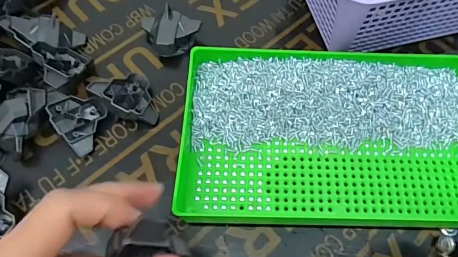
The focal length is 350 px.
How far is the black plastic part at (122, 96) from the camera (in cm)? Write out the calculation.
Opposite edges: (87, 92), (151, 92)
Actual span ≈ 5.7 cm
Apparent span = 151 − 87 = 64 px
Depth = focal length × actual span ÷ apparent span = 350 × 5.7 ÷ 64 = 31.2 cm
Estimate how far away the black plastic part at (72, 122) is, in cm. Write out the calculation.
Opposite edges: (45, 109), (107, 109)
Actual span ≈ 5.3 cm
Apparent span = 107 − 45 = 62 px
Depth = focal length × actual span ÷ apparent span = 350 × 5.3 ÷ 62 = 29.9 cm
